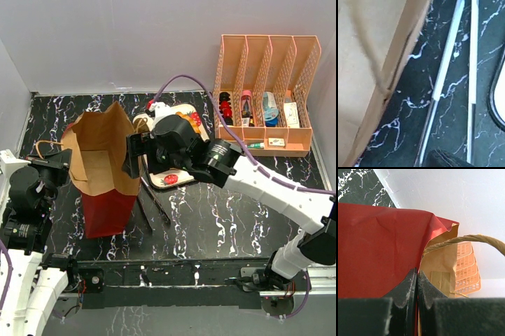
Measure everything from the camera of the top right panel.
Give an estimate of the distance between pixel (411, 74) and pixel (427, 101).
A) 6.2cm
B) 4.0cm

B) 4.0cm

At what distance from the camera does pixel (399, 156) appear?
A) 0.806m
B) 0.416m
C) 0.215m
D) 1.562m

B) 0.416m

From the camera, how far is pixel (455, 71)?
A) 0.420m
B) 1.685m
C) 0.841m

A) 0.420m

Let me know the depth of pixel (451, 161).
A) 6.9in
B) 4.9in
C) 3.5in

B) 4.9in

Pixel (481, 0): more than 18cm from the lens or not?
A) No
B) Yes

B) Yes

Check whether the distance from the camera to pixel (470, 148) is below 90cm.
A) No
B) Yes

B) Yes

